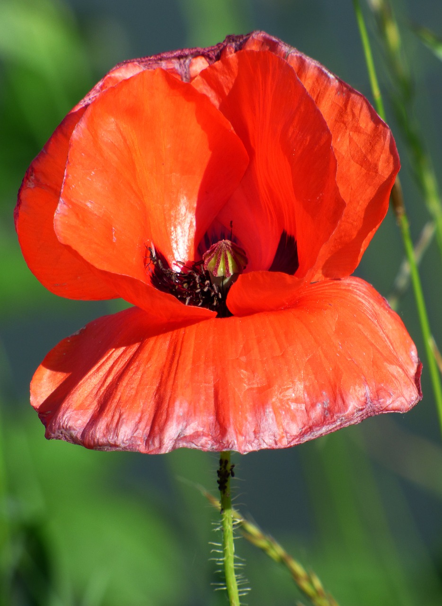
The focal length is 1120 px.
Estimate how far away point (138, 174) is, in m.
0.198
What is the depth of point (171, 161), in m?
0.204
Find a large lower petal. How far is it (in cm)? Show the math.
Pixel: (231, 375)
Endpoints: (34, 399), (415, 354)
Size in pixels = √((415 − 34)² + (399 − 354)²) = 384 px
True size ≈ 6.2 cm
Depth = focal length × true size / size in pixels = 1120 × 6.2 / 384 = 18.1 cm
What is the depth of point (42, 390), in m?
0.193
